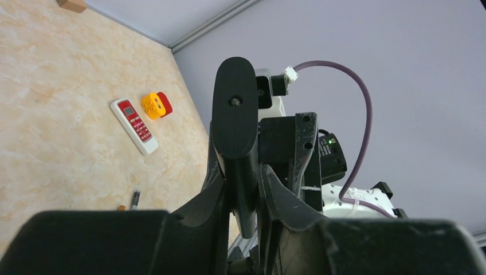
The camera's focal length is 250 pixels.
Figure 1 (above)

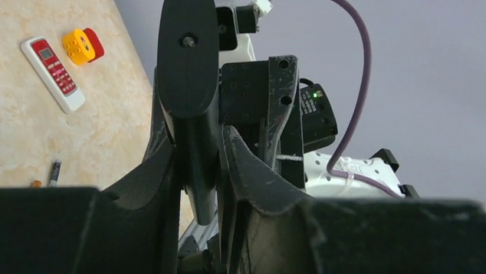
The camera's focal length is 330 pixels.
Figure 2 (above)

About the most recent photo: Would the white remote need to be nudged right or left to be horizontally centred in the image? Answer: right
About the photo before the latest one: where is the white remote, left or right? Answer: left
